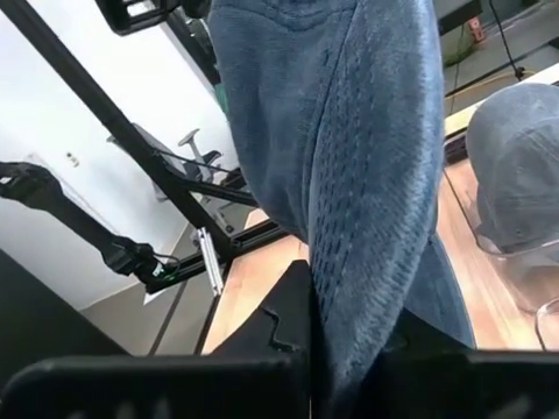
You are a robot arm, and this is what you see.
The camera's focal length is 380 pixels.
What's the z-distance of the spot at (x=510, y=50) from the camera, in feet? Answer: ~9.5 feet
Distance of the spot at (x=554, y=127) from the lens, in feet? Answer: ~1.2 feet
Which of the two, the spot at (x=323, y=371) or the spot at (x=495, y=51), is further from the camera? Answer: The spot at (x=495, y=51)
